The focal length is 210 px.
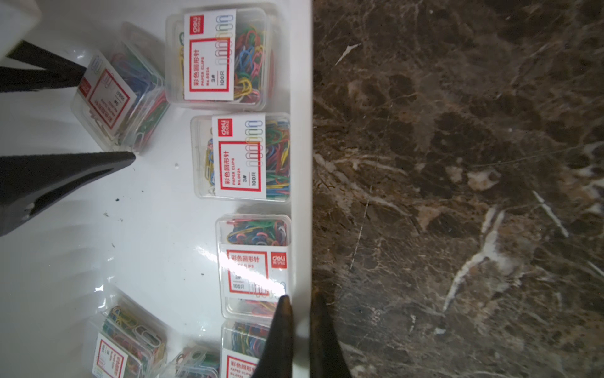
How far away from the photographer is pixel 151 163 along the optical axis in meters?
0.162

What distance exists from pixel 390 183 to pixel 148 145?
0.586 ft

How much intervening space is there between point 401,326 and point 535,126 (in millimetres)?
141

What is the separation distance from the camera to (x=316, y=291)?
0.157m

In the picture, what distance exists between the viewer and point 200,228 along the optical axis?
0.527 feet

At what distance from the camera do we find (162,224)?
16.8 cm

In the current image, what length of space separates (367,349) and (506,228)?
0.393 ft

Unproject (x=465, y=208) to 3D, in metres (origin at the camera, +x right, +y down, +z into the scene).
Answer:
(0.102, 0.012, 0.132)

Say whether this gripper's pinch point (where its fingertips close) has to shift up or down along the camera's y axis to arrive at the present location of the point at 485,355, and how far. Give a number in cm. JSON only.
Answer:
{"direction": "down", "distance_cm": 5.2}

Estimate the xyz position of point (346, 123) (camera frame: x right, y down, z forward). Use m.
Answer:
(0.031, -0.041, 0.142)

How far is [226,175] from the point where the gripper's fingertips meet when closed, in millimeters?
82

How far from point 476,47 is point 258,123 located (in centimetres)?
13.0

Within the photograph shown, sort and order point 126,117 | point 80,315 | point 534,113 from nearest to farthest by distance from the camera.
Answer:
1. point 534,113
2. point 126,117
3. point 80,315

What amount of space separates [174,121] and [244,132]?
0.218ft

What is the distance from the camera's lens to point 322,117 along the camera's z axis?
14.5 centimetres

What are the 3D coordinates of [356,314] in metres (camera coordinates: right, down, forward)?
(0.042, 0.087, 0.156)

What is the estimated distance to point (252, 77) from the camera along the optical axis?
0.124 m

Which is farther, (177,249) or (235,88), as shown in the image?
(177,249)

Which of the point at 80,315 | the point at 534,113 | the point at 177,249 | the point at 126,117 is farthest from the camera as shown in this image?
the point at 80,315

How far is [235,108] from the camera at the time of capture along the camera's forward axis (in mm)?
130

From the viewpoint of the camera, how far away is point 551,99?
11.5cm

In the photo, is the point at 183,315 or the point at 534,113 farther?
the point at 183,315

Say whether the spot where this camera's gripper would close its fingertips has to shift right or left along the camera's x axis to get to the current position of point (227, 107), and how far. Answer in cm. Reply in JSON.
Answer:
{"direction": "left", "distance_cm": 4.6}

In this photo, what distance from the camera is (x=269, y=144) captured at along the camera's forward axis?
0.124 m

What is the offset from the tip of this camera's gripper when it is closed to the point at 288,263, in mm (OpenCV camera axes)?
(-8, -7, 36)

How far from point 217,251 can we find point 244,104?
0.291 feet
